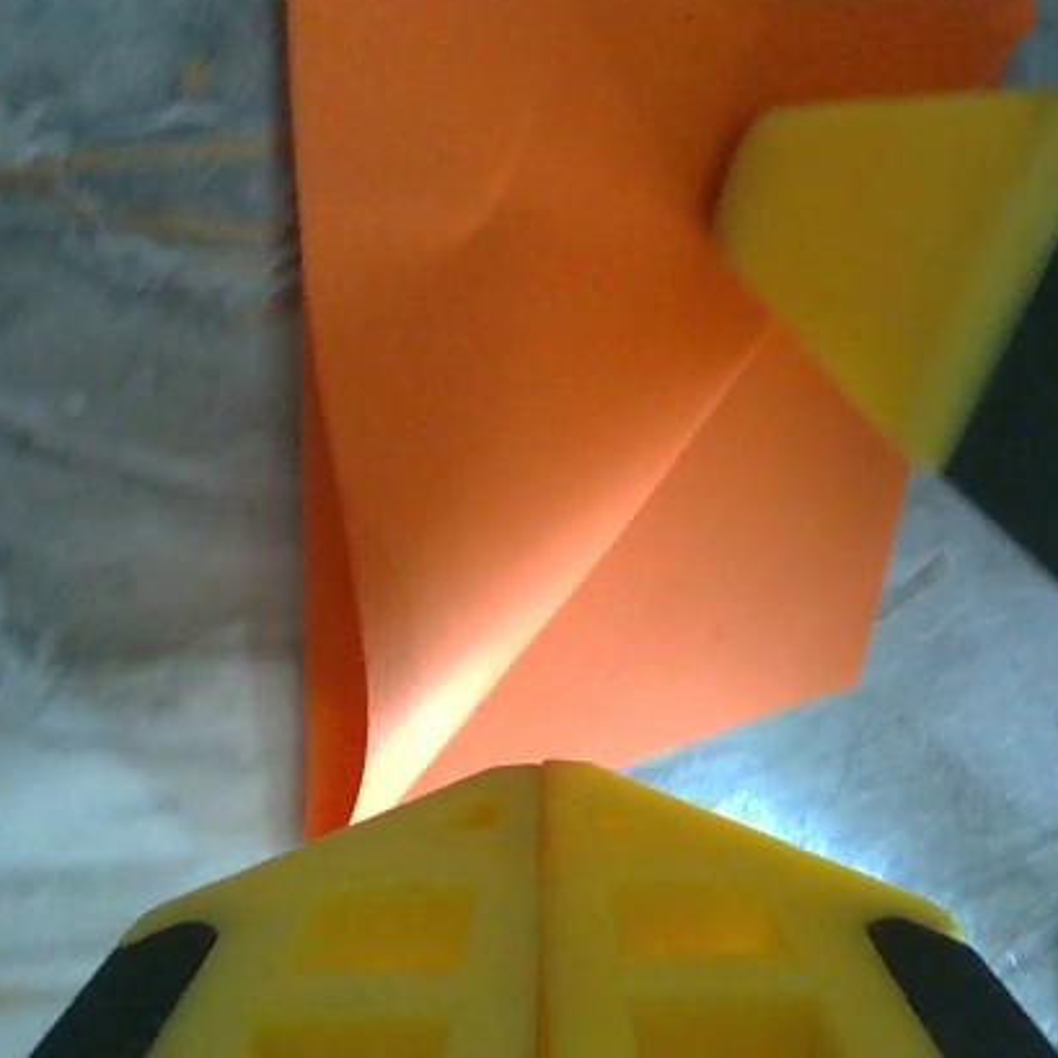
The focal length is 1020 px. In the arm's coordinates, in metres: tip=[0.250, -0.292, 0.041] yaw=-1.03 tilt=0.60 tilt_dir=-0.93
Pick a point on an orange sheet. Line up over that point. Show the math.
Orange sheet: pixel (604, 513)
Spot straight below the gripper: (417, 692)
Offset right in the picture ≈ 0.026 m
Offset up in the picture ≈ 0.014 m
Picture right, in the arm's axes = (cos(yaw), sin(yaw)) = (cos(-1.03), sin(-1.03)) = (0.515, -0.857)
Picture up, in the arm's axes = (-sin(yaw), cos(yaw)) = (0.857, 0.515)
Move = offset right × picture right + offset up × picture up = 0.026 × (0.515, -0.857) + 0.014 × (0.857, 0.515) = (0.025, -0.015) m
Goal = tip + move = (0.250, -0.292) + (0.025, -0.015) = (0.275, -0.307) m
Distance to move = √(0.025² + (-0.015)²) = 0.029 m
Lined up already (within 0.02 m)? 0.029 ≥ 0.02, so no
